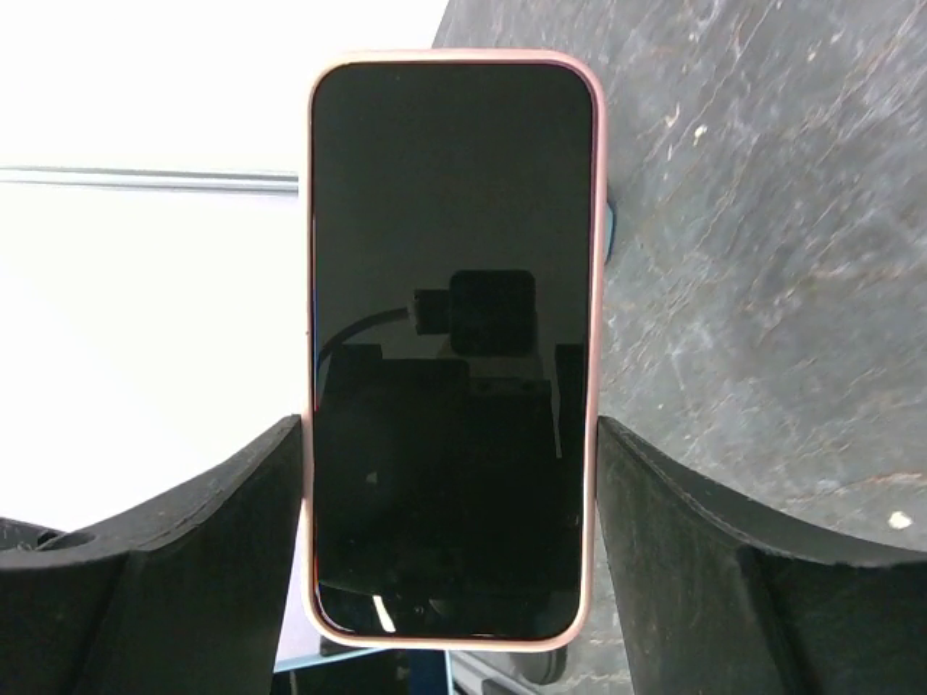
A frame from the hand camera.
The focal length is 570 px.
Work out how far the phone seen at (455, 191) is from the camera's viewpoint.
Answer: 13.6 cm
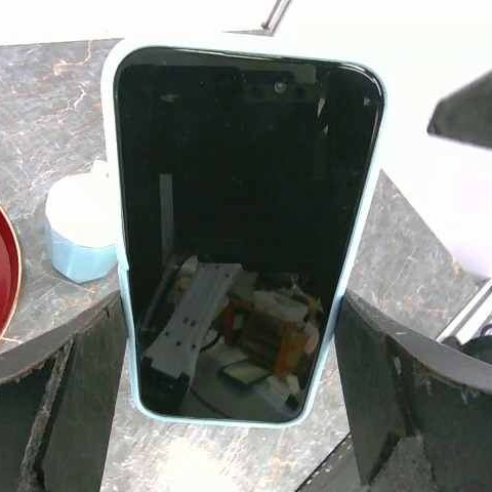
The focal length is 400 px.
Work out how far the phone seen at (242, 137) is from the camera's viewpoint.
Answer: 10.8 cm
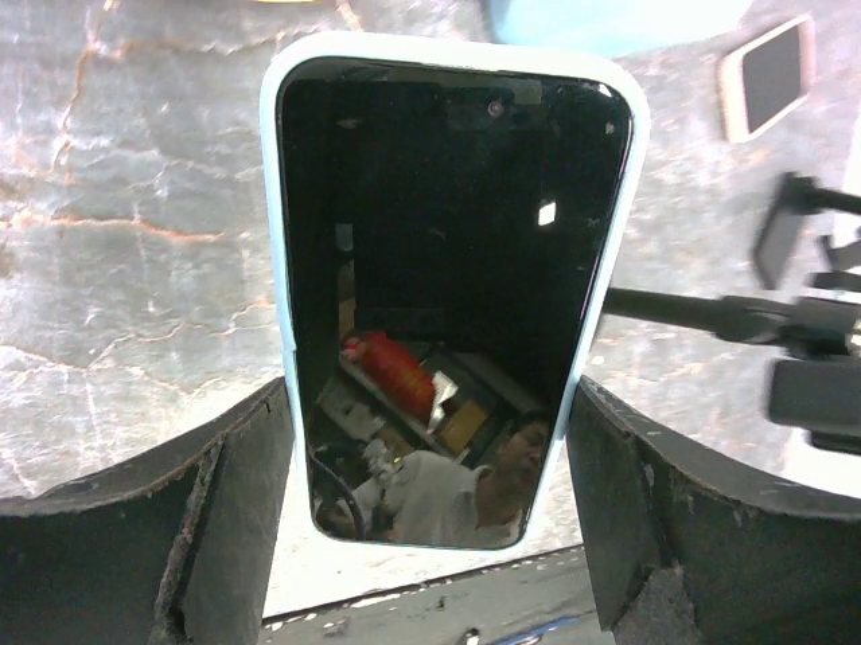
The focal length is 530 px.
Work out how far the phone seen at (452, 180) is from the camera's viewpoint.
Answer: 10.8 cm
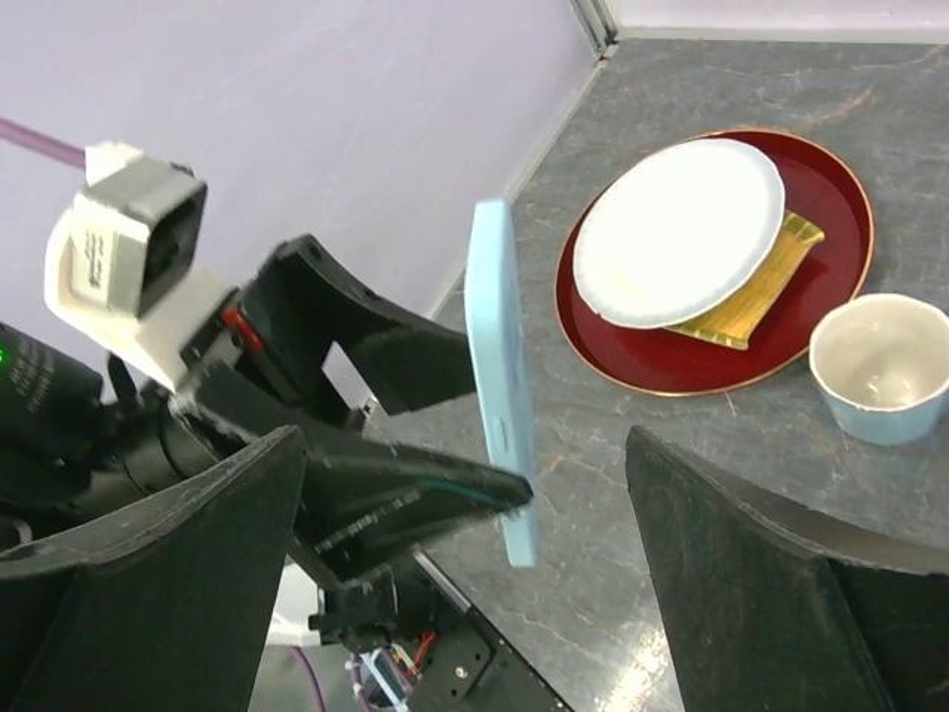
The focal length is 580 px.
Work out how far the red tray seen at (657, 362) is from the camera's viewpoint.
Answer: 57.0 cm
